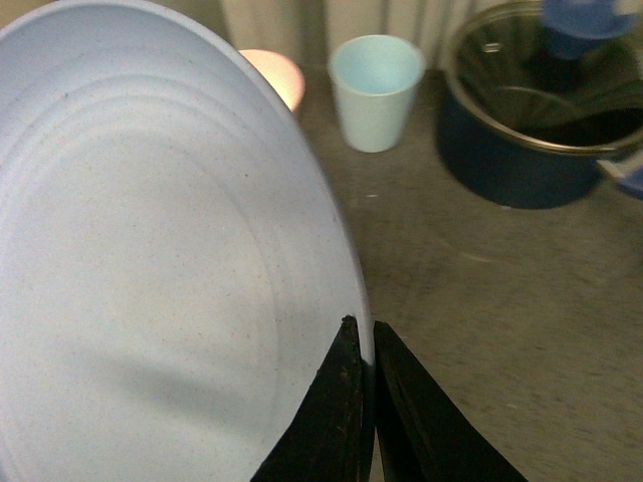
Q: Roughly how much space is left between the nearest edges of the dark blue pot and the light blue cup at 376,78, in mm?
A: 24
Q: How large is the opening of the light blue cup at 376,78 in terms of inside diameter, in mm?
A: 76
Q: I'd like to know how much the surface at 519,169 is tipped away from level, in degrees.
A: 87
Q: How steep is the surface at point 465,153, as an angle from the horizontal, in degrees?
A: 88
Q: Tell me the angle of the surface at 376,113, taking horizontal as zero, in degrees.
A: 85
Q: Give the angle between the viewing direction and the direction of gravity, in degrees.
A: 28
